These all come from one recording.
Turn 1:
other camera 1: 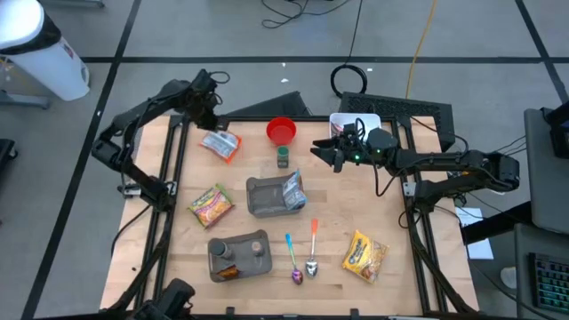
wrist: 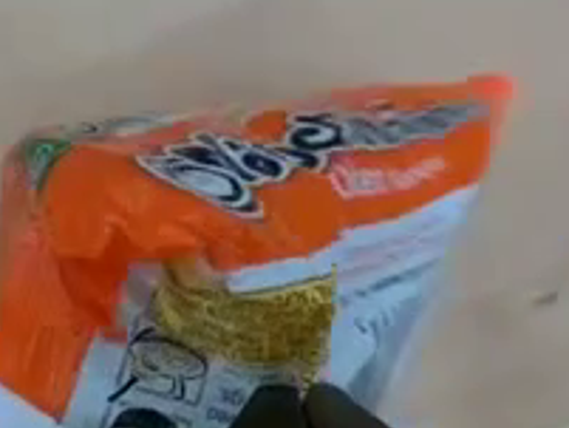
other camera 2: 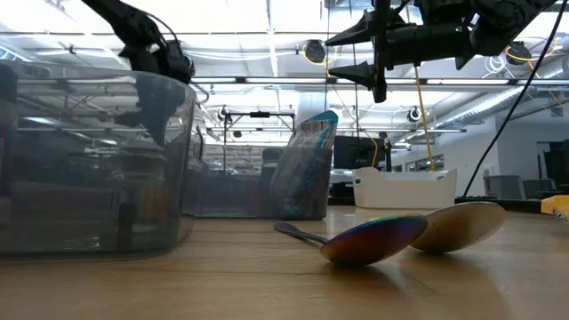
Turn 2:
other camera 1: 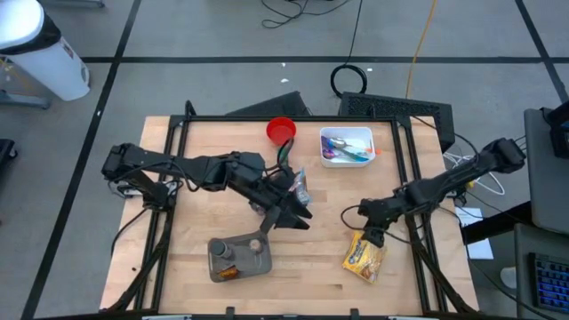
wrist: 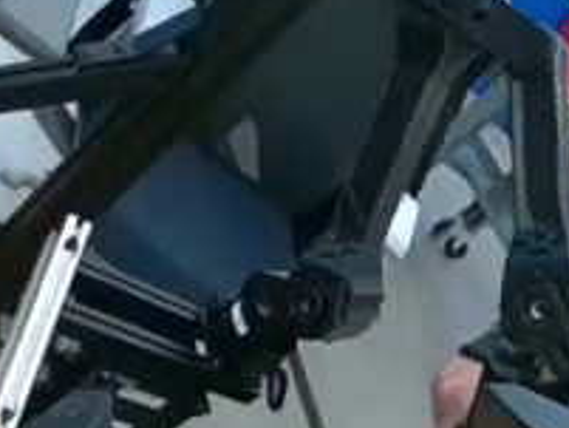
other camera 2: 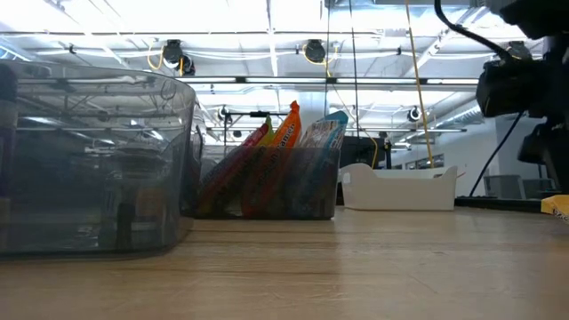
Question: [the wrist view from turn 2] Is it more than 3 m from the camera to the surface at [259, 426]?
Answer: No.

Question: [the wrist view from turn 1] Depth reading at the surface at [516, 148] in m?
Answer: 0.242 m.

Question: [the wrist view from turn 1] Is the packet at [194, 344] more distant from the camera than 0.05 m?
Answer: Yes.

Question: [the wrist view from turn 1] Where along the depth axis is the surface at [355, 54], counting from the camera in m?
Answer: 0.225 m.

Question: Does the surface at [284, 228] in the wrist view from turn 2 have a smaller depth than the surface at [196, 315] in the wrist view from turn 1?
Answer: No.

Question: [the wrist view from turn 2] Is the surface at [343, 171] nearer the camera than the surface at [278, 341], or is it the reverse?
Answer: The surface at [278, 341].

